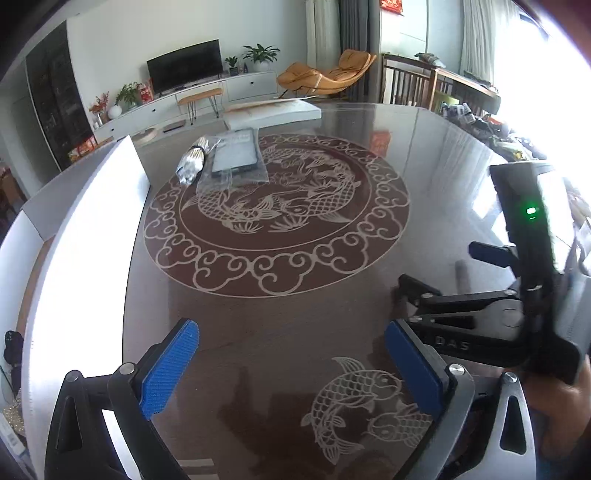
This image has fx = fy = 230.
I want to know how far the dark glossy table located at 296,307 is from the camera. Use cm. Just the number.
19.2
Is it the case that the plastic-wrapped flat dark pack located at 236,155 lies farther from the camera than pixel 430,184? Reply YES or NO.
YES
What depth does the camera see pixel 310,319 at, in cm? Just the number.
18.4
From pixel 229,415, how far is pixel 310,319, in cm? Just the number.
10.5
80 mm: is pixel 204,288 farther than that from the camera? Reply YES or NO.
YES
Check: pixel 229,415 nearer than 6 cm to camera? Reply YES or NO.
NO
